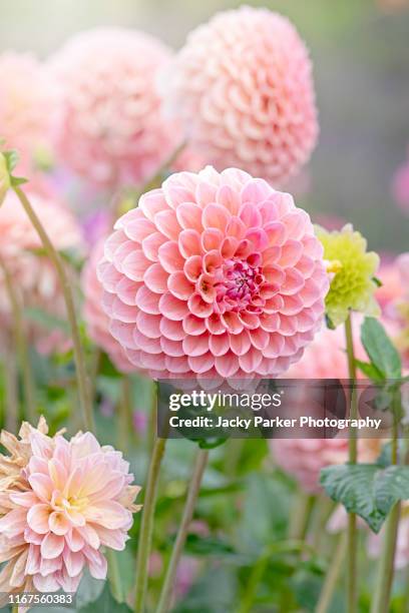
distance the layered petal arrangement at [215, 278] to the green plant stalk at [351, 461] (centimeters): 15.2
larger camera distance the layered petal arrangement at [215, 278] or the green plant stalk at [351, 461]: green plant stalk
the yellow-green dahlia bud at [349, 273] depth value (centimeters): 73.3
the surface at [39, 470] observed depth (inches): 26.5
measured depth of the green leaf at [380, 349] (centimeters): 78.0
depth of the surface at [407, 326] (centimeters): 87.3
